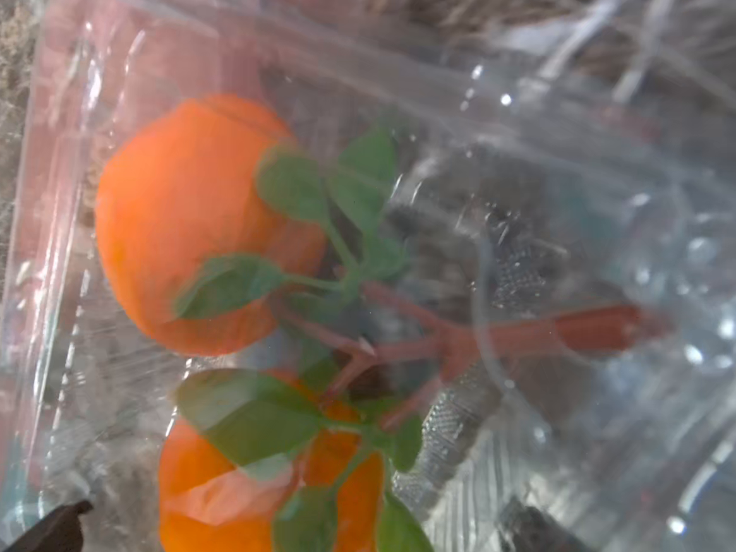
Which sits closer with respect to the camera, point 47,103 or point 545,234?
point 545,234

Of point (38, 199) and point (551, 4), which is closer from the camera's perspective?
point (551, 4)

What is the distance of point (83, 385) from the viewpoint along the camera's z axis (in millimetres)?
188

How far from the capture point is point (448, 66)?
0.126 m

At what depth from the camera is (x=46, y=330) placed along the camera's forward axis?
0.191m

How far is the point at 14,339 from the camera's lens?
0.199 meters

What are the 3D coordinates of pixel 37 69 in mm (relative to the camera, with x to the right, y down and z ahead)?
(-152, -89, 173)

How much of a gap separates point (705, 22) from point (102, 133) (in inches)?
7.66

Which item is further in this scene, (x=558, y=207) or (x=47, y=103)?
(x=47, y=103)

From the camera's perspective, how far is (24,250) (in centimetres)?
18.9

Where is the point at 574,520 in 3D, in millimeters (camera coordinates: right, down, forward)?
(56, 64, 131)

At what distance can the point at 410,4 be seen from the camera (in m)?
0.128

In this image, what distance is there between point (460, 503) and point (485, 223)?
8.2cm

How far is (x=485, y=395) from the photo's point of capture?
0.447 feet

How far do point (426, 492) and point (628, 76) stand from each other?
12.2 centimetres

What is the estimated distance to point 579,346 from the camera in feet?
0.416

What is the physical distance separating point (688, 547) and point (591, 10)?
0.418ft

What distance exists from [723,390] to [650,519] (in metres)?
0.036

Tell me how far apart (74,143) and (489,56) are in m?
0.169

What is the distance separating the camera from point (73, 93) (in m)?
0.168

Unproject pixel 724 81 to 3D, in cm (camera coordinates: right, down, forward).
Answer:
(7.7, -4.0, 11.2)
